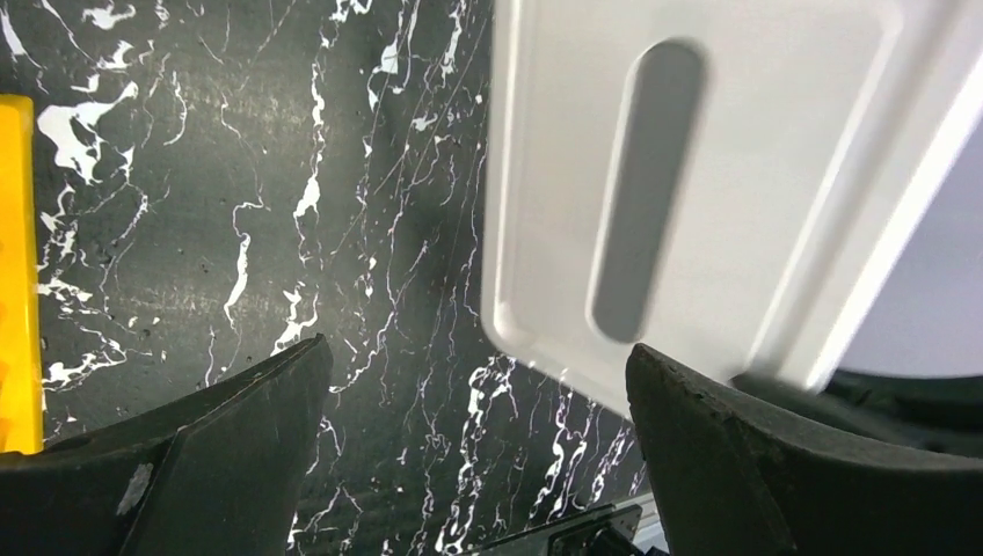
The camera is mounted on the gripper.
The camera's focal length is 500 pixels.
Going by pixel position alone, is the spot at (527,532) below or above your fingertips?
below
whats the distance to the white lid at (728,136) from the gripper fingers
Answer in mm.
158
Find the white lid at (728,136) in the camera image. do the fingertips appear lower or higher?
lower
